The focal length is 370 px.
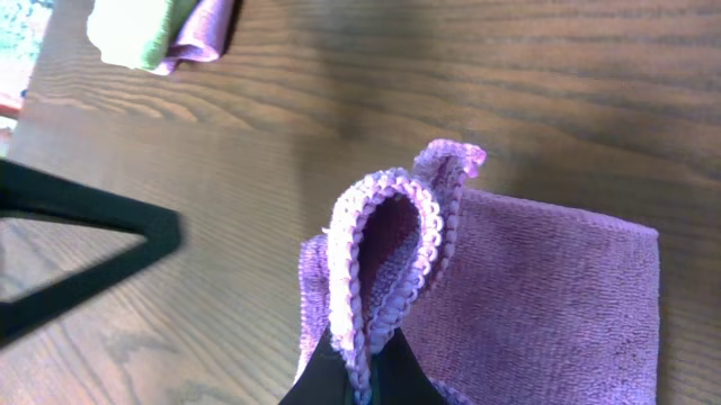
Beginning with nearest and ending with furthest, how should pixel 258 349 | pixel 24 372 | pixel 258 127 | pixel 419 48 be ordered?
pixel 419 48, pixel 258 349, pixel 258 127, pixel 24 372

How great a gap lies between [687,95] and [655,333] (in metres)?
0.09

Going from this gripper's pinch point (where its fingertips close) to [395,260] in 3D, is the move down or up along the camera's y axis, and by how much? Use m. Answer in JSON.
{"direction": "up", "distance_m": 0.021}

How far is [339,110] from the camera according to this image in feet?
0.77

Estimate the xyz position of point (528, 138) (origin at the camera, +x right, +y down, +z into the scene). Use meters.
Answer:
(0.081, -0.029, 0.171)

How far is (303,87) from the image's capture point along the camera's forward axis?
0.844 ft

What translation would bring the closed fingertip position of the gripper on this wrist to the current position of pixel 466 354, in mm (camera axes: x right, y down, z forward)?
(46, 29, 56)

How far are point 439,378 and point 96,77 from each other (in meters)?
0.53

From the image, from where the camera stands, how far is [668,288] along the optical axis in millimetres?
136

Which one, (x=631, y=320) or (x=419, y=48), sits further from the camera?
(x=419, y=48)

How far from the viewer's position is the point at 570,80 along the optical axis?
166mm

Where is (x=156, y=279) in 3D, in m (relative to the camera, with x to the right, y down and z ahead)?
(-0.172, 0.067, 0.310)

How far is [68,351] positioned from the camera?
370mm

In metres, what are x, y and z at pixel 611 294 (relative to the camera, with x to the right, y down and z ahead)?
(0.095, 0.035, 0.135)

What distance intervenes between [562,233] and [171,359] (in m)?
0.28

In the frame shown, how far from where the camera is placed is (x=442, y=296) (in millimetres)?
161

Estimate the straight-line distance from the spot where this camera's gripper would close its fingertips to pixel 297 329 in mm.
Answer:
139

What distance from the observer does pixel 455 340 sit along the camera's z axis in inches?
6.08

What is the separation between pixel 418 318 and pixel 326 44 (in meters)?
0.19

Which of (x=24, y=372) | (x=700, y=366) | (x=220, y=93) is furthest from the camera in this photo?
(x=24, y=372)

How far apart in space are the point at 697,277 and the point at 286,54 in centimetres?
26.5

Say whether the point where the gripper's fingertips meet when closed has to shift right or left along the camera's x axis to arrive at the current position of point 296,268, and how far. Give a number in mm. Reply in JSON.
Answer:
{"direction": "left", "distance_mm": 38}

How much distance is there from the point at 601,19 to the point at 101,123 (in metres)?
0.49

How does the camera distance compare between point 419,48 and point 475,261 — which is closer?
point 475,261

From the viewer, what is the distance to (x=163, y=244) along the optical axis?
0.452 feet

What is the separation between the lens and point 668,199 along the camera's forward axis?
140mm

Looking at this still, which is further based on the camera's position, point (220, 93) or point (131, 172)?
point (131, 172)
